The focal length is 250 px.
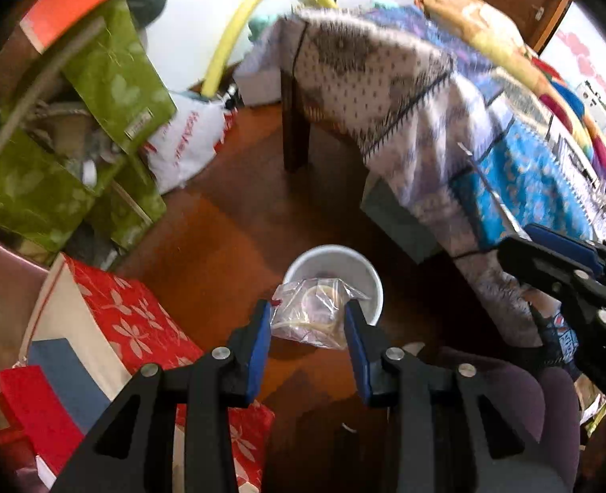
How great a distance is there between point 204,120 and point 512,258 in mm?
765

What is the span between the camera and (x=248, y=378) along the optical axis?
0.07m

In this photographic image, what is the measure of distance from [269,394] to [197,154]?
71.7 centimetres

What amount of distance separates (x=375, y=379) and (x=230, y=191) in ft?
2.36

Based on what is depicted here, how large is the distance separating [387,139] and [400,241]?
416 mm

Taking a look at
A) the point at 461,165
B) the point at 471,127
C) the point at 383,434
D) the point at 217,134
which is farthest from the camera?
the point at 217,134

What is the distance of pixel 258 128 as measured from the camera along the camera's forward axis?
79.5cm

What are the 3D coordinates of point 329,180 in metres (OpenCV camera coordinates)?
(0.081, -0.203, 0.736)

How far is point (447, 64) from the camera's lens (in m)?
0.21

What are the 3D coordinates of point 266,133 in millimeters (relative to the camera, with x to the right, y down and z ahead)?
(-130, -393, 787)

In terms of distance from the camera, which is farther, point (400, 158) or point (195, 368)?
point (400, 158)

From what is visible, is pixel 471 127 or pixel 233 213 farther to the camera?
pixel 233 213

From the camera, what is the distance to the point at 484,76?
27.1 centimetres

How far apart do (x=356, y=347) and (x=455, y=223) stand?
1.039 feet

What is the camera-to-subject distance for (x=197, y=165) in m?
0.70

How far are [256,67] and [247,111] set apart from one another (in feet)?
1.73

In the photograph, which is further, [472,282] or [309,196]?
[309,196]

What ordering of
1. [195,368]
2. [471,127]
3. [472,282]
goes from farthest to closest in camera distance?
[472,282], [471,127], [195,368]

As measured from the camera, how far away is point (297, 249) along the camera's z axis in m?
0.67

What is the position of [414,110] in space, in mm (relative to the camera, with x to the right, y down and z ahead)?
(137, -169, 247)

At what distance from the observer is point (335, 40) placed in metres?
0.26

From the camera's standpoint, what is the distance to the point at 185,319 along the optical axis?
590 mm

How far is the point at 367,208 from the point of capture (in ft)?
2.24
